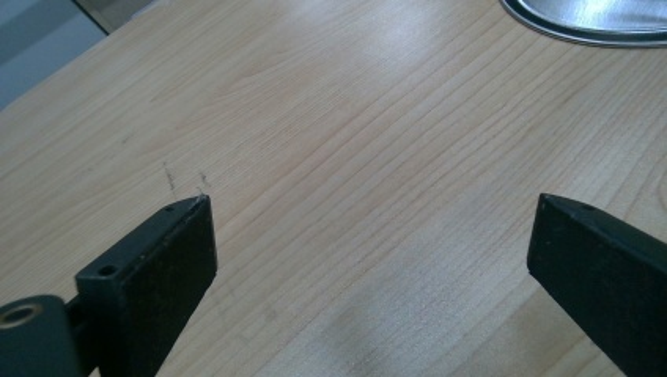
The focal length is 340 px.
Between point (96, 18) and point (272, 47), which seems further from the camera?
point (96, 18)

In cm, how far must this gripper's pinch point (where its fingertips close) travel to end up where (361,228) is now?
5.0

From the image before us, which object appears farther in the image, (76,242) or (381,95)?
(76,242)

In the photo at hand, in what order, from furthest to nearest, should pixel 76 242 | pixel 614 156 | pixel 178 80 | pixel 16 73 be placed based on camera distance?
pixel 16 73
pixel 178 80
pixel 76 242
pixel 614 156

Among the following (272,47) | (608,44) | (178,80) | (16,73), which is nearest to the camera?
(608,44)

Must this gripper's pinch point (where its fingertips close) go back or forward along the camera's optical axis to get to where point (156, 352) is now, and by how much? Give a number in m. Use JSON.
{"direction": "back", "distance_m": 0.042}

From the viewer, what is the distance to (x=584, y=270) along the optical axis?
2.87 inches

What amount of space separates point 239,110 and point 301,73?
0.05 m

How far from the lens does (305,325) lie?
0.15m

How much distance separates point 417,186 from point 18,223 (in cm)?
29.2

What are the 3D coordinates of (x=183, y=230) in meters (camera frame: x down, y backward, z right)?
(0.010, -0.081, -0.036)

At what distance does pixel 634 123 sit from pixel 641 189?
33 mm

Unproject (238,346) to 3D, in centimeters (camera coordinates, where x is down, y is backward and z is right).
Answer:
(7.1, -15.3, -4.3)

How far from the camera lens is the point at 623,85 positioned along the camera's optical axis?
15.4 cm

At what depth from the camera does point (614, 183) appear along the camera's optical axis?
13.5 cm

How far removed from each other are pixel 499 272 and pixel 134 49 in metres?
0.38

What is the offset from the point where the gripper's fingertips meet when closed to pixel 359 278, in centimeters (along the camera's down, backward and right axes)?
(3.2, -3.7, 0.2)

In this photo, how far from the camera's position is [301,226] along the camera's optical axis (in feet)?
0.57

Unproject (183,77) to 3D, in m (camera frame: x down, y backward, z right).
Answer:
(-0.093, -0.285, -0.126)

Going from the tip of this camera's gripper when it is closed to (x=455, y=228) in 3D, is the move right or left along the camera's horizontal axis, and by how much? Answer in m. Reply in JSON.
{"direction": "right", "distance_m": 0.043}

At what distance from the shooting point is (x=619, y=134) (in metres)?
0.14

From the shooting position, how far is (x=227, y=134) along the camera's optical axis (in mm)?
229

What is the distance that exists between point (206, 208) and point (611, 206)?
14.7 cm

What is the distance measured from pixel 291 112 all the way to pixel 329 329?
5.29 inches

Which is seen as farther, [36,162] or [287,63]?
[36,162]

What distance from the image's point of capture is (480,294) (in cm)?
13.2

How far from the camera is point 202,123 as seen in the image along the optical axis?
244mm
